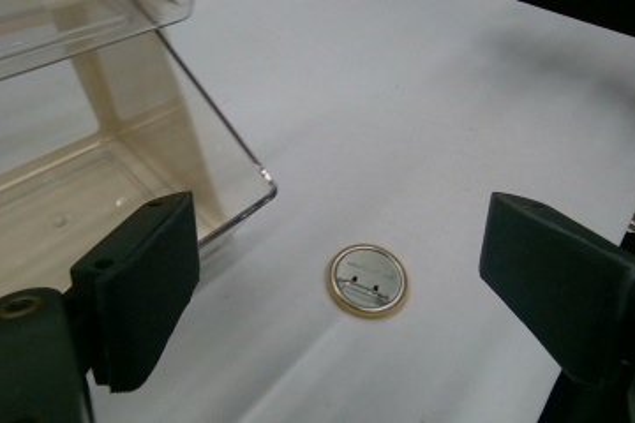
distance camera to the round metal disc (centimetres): 20.7
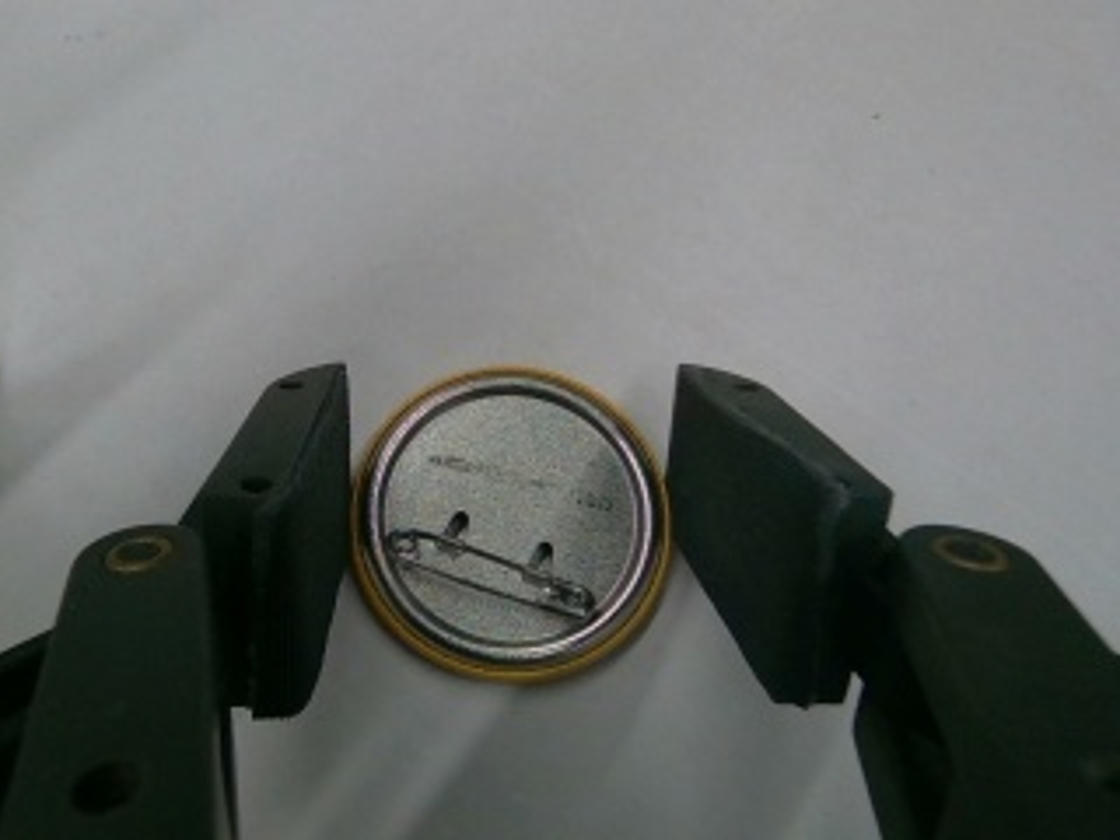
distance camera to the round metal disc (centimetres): 10.8
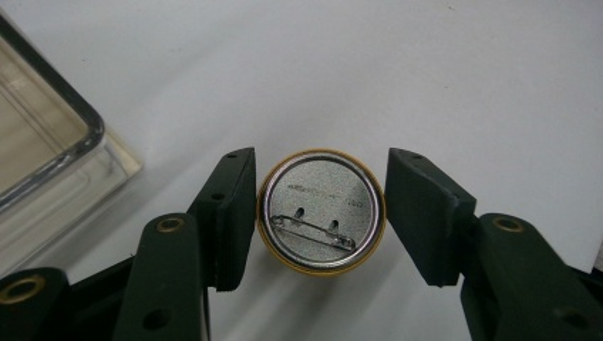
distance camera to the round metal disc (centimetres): 10.4
